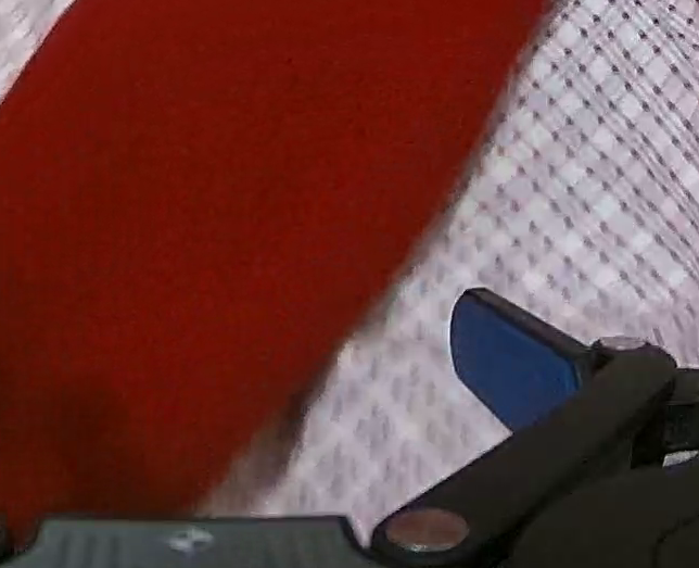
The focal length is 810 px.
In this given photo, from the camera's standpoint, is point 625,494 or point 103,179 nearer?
point 625,494

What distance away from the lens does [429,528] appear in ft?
0.22

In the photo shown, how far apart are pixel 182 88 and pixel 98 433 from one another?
3.26 inches

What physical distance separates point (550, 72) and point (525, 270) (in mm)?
53

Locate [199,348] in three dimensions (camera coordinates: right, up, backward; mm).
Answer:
(-31, -14, -169)

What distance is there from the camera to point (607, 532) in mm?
64

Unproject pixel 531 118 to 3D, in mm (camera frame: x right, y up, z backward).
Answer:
(45, 38, -190)

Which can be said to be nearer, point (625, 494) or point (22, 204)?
point (625, 494)

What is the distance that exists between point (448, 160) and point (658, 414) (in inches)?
4.08

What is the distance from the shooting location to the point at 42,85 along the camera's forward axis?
187 mm

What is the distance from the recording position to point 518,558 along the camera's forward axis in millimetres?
62

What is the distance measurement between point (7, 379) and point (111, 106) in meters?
0.07

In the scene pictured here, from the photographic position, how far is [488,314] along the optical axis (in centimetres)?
12.1

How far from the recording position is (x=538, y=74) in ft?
0.64

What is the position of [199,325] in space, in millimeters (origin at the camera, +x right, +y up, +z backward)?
(-32, -9, -170)

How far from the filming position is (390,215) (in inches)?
7.02

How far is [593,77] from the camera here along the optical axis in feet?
0.63

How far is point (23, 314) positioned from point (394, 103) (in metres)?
0.10

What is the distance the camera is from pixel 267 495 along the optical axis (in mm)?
160

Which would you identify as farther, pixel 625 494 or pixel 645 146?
pixel 645 146
